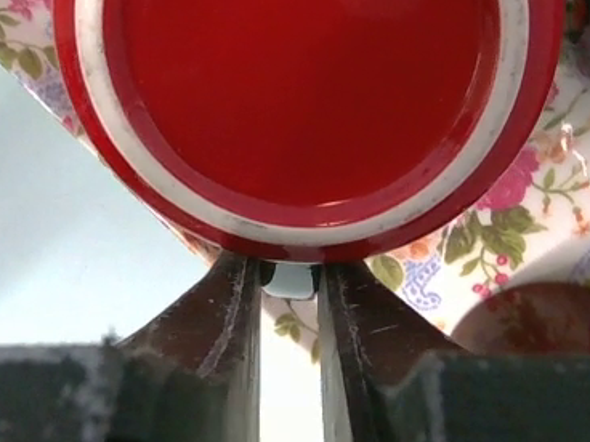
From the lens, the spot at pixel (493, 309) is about 21 cm away.
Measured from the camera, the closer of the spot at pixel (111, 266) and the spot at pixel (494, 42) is the spot at pixel (494, 42).
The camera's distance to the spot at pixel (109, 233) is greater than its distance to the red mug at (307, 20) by 12 cm.
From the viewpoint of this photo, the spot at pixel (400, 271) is 21 cm away.
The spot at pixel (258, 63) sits 10 cm from the camera.
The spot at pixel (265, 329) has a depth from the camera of 23 cm.
